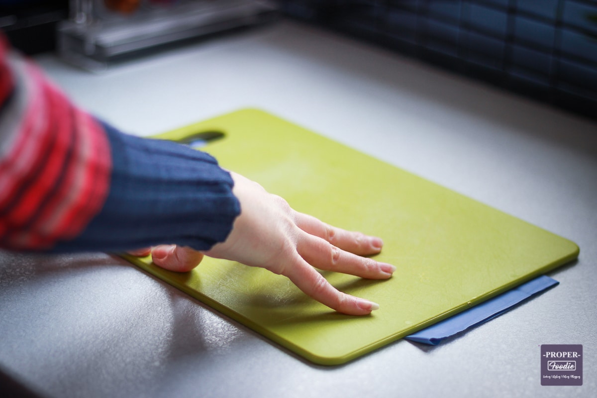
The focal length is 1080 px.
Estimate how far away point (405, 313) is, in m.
0.694
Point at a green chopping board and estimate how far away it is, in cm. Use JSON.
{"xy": [378, 206], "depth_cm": 81.7}
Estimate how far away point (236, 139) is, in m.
0.921
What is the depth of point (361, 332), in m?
0.676
